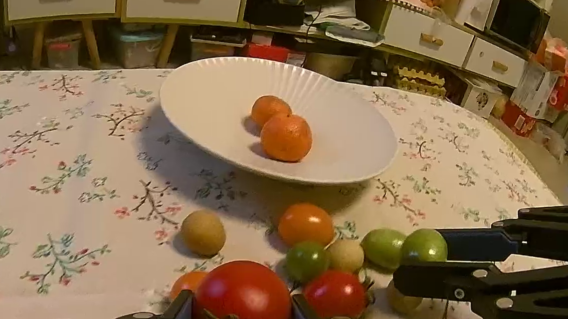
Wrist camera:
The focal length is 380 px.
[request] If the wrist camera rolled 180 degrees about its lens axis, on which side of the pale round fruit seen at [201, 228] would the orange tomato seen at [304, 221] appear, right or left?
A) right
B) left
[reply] B
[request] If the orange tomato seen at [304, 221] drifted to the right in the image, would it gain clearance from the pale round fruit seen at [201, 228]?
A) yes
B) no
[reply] A
